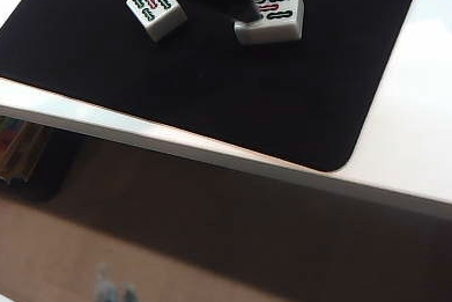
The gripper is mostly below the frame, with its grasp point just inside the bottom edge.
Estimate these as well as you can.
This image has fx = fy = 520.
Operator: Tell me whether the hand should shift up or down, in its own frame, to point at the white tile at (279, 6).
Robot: down
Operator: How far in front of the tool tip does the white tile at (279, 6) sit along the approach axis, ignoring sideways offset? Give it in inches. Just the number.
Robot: 10.9
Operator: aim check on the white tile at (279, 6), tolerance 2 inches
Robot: no
